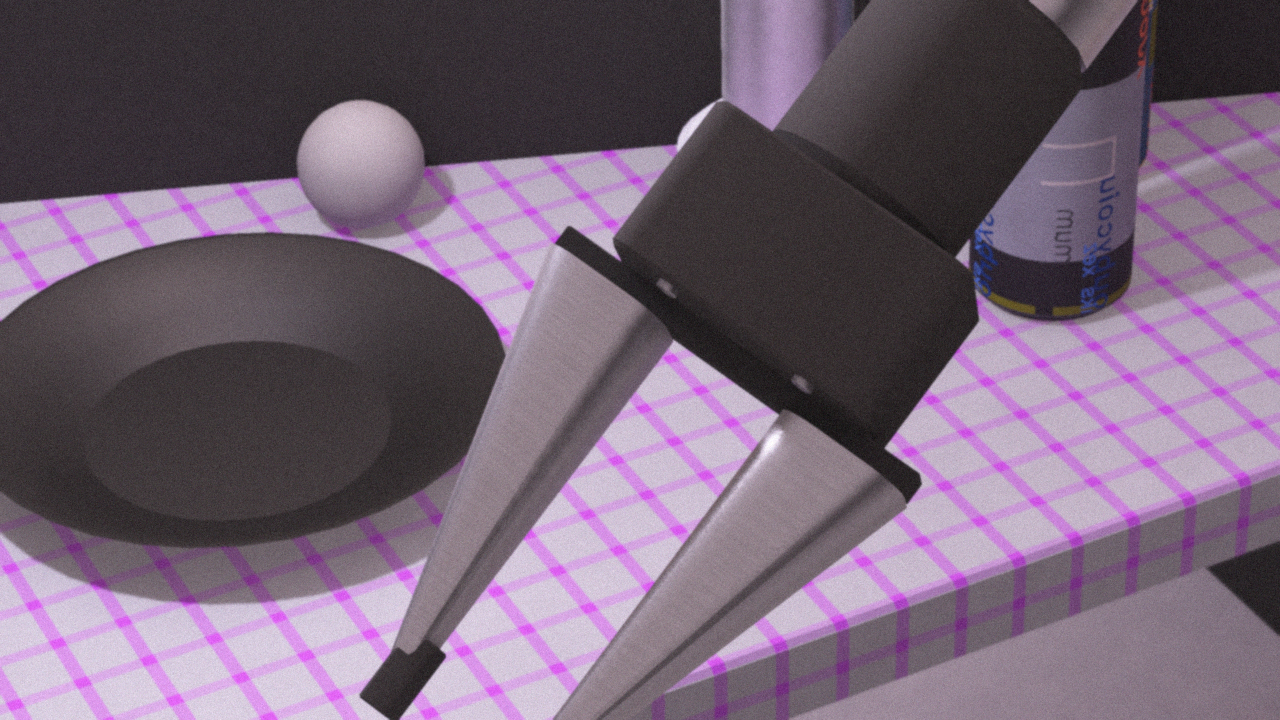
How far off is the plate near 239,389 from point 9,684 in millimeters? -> 149 mm
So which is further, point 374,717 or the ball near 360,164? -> The ball near 360,164
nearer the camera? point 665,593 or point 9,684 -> Point 665,593
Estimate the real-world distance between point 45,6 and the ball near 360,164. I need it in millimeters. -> 118 mm
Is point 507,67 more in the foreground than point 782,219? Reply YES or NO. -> NO
